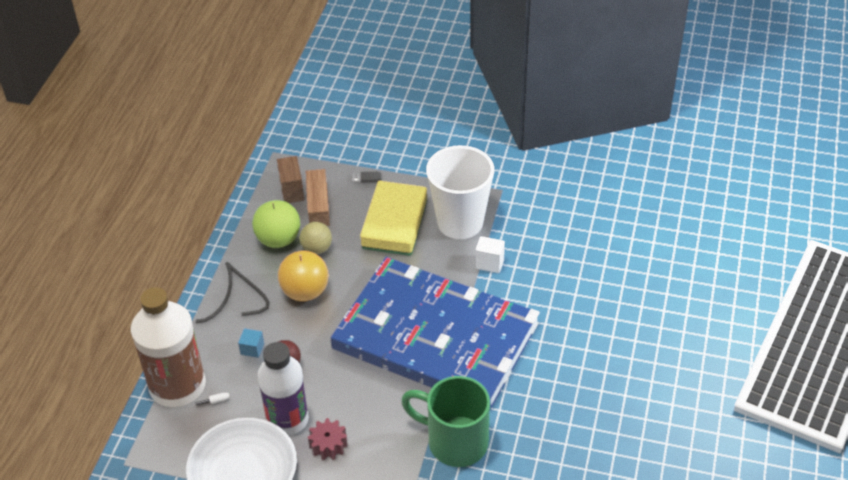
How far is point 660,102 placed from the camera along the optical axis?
1855 mm

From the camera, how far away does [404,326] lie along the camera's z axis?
1.607 meters

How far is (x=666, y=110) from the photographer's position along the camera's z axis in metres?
1.870

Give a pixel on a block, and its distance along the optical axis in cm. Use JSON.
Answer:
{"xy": [251, 343], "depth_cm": 159.1}

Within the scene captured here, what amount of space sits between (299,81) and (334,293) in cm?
43.2

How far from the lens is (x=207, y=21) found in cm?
334.4

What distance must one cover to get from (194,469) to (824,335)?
784mm

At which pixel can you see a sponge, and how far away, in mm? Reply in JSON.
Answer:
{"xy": [394, 218], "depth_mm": 1725}

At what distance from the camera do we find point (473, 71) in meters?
1.971

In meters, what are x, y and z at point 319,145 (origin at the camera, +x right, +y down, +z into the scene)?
(-0.152, -0.137, 1.866)

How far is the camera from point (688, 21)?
2.044m

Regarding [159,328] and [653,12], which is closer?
[159,328]

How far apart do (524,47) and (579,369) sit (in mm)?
440

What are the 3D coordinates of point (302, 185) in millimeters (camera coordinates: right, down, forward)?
(-167, -75, 1767)

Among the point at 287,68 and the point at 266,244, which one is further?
the point at 287,68

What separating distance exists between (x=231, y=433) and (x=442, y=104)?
2.119ft

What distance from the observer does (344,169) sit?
6.004 ft

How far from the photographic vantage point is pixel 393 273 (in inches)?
65.60
